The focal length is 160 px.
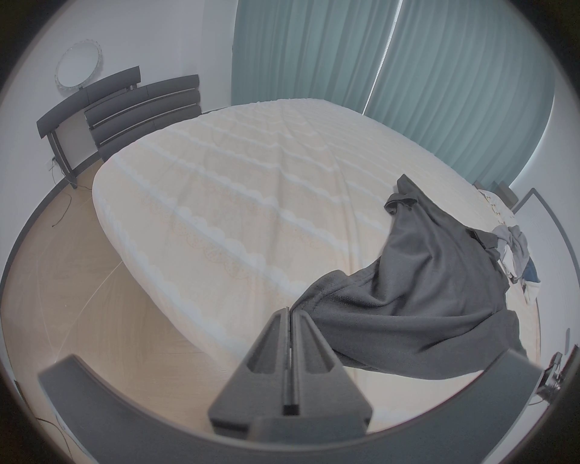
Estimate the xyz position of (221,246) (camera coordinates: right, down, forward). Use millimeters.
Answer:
(-72, 16, 157)

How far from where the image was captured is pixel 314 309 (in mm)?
114

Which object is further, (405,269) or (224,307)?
(405,269)

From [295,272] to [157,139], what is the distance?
0.419 meters

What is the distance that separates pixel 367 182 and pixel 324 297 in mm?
257

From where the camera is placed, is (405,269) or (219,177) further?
(219,177)

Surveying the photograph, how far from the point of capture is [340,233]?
0.195 m

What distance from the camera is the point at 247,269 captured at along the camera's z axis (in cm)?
14.9

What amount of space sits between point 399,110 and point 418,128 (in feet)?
0.749

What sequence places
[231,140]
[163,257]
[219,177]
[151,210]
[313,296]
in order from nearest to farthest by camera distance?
[313,296] → [163,257] → [151,210] → [219,177] → [231,140]

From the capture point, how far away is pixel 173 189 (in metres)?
0.192

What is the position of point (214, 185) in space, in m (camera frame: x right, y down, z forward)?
(-0.108, -0.067, 0.208)

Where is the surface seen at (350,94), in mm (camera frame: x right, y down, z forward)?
(553, -1244, 1074)

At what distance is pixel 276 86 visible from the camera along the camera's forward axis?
1.305 m

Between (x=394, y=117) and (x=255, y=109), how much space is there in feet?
4.338

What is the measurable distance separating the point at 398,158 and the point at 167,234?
64.9cm

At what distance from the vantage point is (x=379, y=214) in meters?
0.234

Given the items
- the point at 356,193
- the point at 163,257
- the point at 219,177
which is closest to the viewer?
the point at 163,257

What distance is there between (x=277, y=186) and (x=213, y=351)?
0.213 m

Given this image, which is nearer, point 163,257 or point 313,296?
point 313,296

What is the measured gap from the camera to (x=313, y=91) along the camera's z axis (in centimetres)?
120.5

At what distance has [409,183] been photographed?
266 millimetres

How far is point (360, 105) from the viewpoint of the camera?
110.4 centimetres
